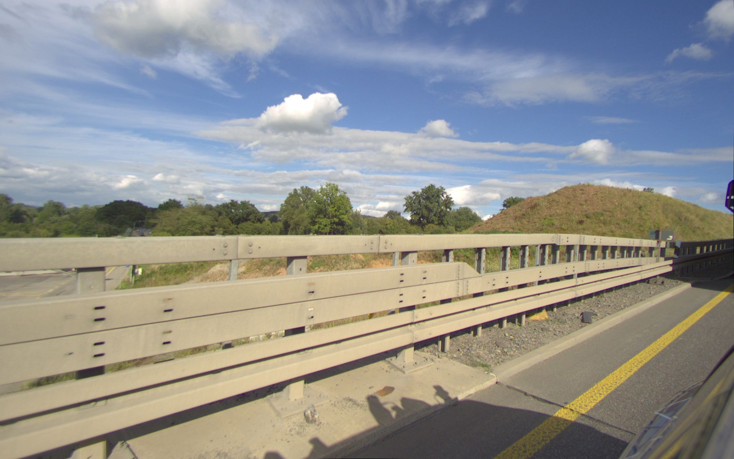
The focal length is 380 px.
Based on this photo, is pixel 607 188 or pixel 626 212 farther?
pixel 607 188

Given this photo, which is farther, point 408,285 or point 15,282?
point 15,282

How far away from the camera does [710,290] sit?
9.49m

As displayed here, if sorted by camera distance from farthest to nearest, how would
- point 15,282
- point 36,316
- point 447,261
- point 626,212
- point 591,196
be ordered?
point 591,196
point 626,212
point 15,282
point 36,316
point 447,261

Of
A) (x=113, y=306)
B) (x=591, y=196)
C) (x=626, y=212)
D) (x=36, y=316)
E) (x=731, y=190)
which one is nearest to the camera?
(x=731, y=190)

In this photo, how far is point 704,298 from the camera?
8.39 meters

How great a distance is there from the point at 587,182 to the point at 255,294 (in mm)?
70098

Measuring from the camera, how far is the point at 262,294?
43.8 meters

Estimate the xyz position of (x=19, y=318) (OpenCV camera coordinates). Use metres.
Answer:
(-31.39, 8.19, 34.80)

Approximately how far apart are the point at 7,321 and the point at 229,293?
63.1ft

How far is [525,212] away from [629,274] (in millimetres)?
74608

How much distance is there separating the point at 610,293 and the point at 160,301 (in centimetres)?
4425

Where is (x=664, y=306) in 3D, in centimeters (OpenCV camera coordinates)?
(592, 153, 743)

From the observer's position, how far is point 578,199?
7409 centimetres

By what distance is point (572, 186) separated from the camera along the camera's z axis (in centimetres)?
7907

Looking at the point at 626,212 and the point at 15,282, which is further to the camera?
the point at 626,212

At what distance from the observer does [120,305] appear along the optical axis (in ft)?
123

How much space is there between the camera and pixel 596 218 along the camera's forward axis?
67.7 metres

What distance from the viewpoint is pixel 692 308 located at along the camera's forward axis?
23.8ft

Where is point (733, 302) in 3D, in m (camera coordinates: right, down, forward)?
(7.80, 1.56, 7.96)

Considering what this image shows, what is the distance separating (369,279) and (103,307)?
92.1ft

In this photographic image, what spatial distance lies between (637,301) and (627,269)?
27.5 inches

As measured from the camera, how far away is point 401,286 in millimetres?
41850
